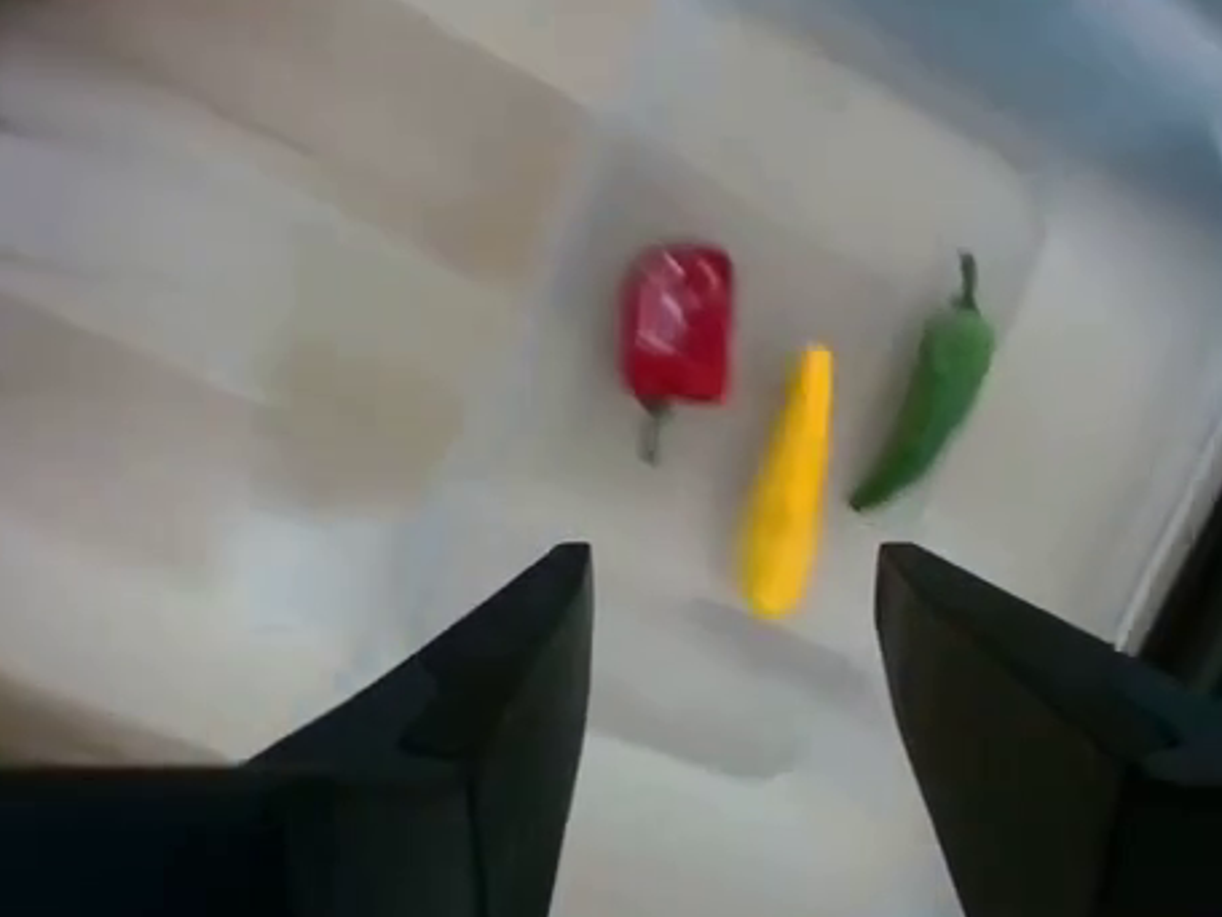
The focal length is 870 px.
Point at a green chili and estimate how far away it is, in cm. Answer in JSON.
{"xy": [933, 406], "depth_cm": 20.6}
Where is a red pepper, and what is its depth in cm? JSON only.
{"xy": [679, 325], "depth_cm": 18.7}
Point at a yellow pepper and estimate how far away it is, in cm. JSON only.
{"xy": [789, 475], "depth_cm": 20.1}
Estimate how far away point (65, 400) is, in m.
0.175
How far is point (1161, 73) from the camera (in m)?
0.167
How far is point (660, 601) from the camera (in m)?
0.211
